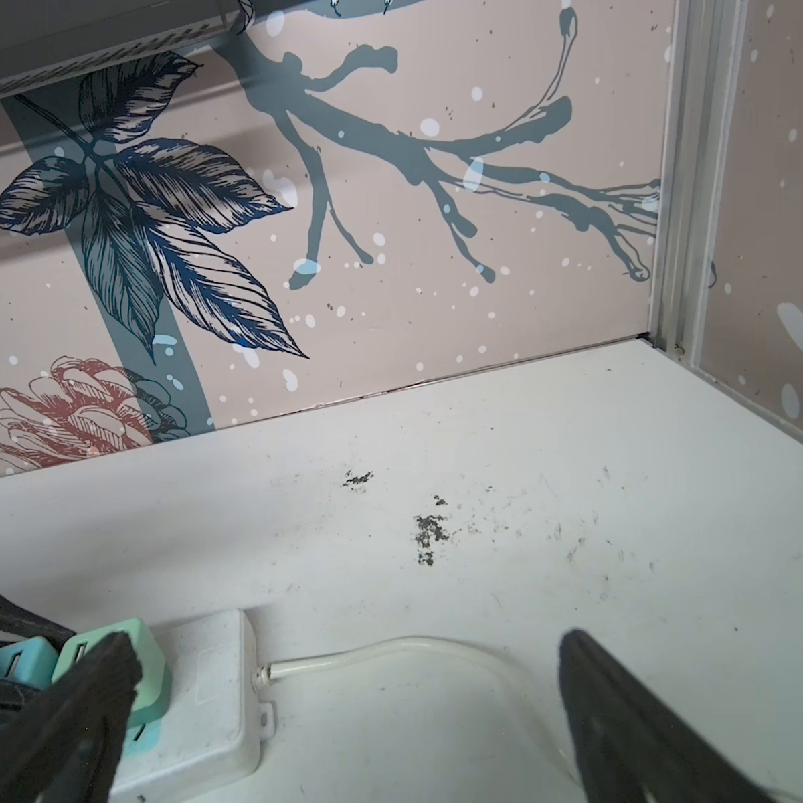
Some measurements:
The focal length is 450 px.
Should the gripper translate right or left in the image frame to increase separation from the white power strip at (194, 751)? right
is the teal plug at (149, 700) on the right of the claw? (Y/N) N
